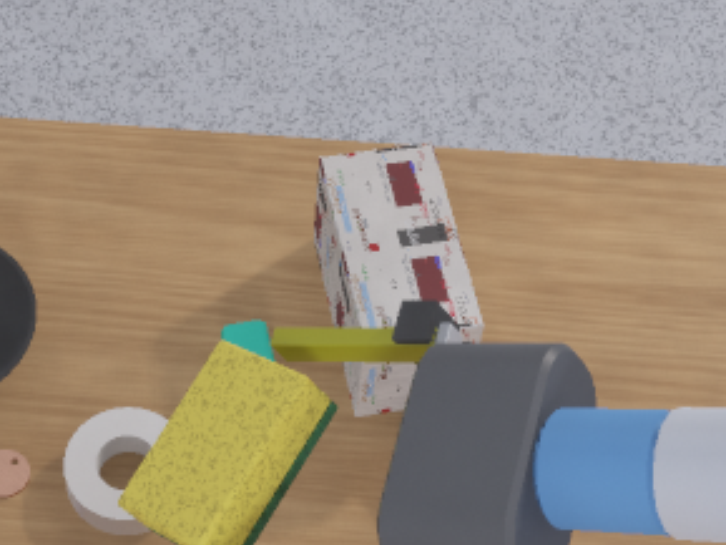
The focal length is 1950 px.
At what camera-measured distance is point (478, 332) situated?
101.3 centimetres

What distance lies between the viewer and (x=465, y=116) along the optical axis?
2222mm

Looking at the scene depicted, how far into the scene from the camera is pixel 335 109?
87.28 inches

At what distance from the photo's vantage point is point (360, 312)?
1.007m

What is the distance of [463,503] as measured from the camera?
0.779 metres

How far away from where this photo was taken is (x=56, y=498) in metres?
1.030

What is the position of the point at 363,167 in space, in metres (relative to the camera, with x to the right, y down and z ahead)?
(0.000, -0.057, 1.056)

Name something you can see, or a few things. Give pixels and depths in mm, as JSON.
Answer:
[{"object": "sponge", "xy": [227, 453], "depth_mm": 866}, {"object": "box", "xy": [388, 257], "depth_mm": 1026}]

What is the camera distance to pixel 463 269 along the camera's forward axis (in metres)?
1.025

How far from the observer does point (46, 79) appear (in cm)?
221.6
